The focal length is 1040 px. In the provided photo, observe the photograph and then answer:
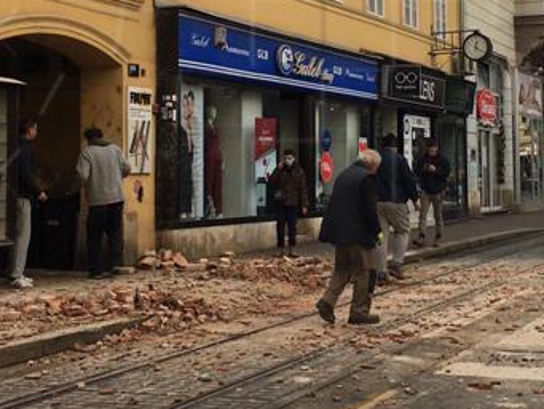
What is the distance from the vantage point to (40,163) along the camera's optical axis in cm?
1512

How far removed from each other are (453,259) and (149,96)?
566cm

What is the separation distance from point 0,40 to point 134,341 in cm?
510

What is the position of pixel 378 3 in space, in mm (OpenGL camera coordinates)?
(2403, 4526, -23273)

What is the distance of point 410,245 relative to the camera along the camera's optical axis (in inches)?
724

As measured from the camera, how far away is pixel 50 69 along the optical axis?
14714 millimetres

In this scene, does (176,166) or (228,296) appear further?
(176,166)

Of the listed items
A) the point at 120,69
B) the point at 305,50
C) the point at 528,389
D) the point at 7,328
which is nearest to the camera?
the point at 528,389

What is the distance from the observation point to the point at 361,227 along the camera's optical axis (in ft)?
32.1

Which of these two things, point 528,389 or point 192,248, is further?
point 192,248

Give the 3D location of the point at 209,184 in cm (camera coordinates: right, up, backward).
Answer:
(-95, 32, -1646)

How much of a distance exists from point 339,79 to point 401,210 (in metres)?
7.28

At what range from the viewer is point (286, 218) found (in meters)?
17.2

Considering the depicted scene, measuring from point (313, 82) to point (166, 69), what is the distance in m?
4.83

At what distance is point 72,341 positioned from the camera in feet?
29.9

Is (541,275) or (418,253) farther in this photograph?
(418,253)

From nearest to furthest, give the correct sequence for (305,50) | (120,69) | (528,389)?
(528,389), (120,69), (305,50)

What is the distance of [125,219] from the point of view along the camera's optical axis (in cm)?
1461

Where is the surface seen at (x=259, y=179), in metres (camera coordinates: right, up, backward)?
(-0.21, 0.43, -18.09)

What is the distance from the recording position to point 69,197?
14192 mm

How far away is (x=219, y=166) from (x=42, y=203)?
3.25 meters

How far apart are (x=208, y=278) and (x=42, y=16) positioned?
384cm

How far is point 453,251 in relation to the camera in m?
18.4
